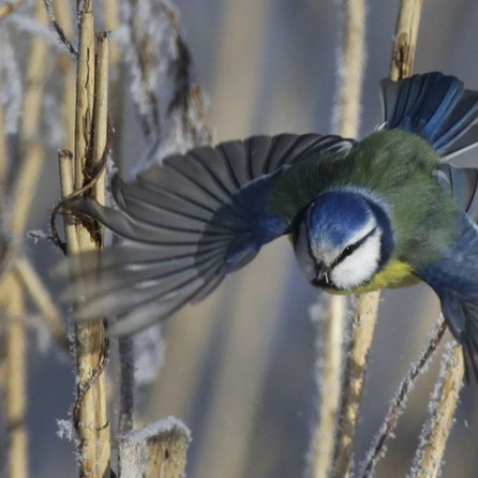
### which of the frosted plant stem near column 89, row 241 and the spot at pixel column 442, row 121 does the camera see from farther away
I'd go with the spot at pixel column 442, row 121.

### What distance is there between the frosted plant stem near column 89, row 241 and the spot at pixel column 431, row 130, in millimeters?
They're about 173 millimeters apart.

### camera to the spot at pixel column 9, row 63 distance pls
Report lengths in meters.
Looks like 0.525 meters.

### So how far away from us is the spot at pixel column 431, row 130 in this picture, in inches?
Somewhere near 21.0 inches.

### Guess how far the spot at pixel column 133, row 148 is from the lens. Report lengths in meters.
Maybe 0.559 meters.

